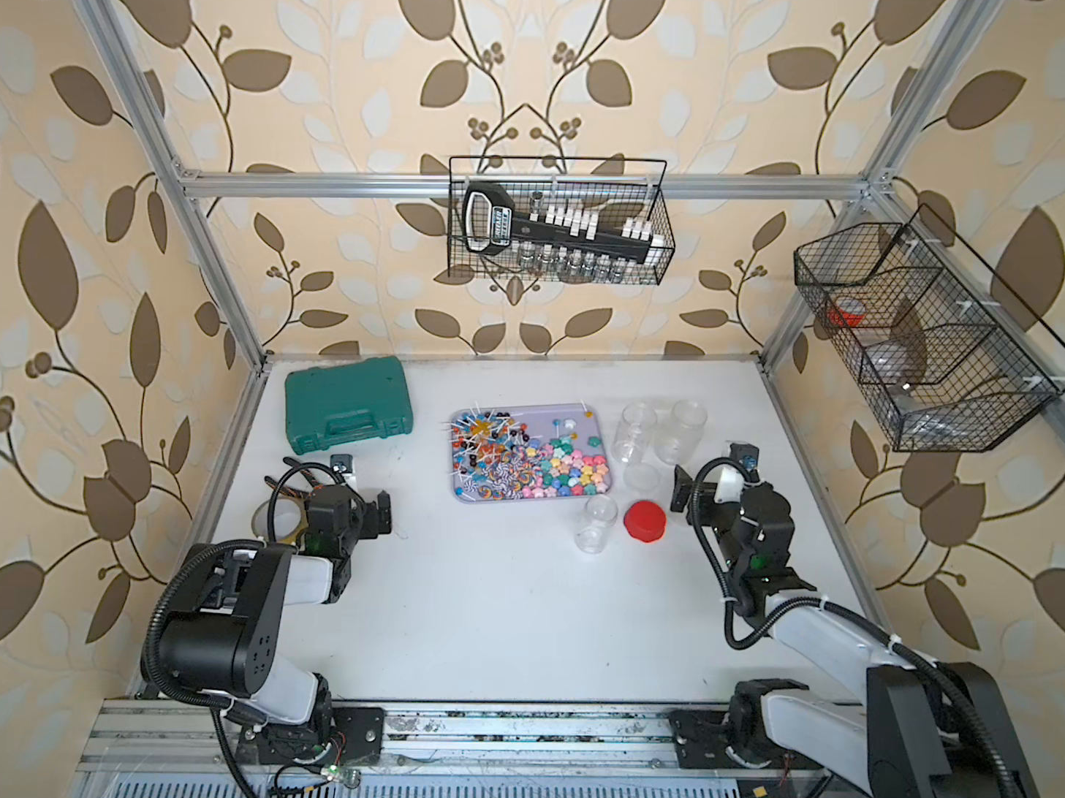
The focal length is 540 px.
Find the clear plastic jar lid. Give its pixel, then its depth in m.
(639, 478), 1.028 m
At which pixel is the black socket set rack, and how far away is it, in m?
(490, 222), 0.873 m
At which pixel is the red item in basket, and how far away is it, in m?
(851, 319), 0.830 m
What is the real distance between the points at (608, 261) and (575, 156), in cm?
19.8
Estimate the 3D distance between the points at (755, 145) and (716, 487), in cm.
57.7
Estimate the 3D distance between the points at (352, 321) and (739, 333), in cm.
86.4
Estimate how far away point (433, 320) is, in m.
1.182
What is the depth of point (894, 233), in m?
0.840
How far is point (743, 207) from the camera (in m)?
0.979
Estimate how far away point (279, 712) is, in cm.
58.9
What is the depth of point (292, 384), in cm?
113.3
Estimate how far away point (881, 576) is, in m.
0.926
